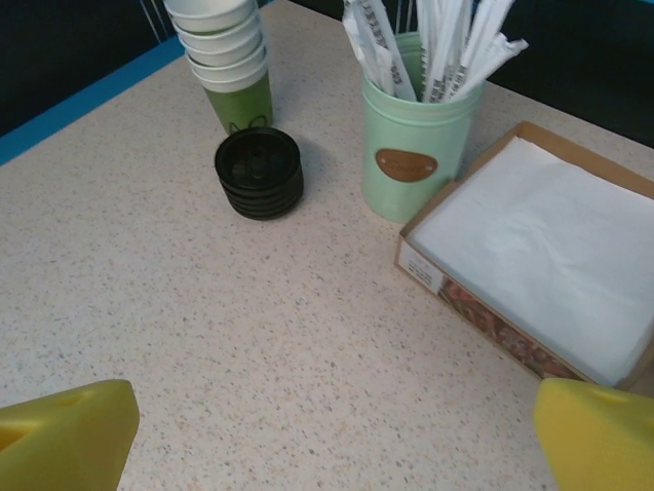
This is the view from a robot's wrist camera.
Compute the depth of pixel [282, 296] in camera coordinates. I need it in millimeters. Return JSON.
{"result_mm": 408}

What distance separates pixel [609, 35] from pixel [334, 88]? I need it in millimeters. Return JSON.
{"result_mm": 333}

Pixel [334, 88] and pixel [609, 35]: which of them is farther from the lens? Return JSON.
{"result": "pixel [334, 88]"}

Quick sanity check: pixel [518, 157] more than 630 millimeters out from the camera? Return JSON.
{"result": false}

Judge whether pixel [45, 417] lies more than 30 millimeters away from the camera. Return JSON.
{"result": true}

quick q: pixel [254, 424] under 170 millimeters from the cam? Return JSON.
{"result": false}

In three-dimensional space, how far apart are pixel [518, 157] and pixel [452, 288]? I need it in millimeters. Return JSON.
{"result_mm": 190}

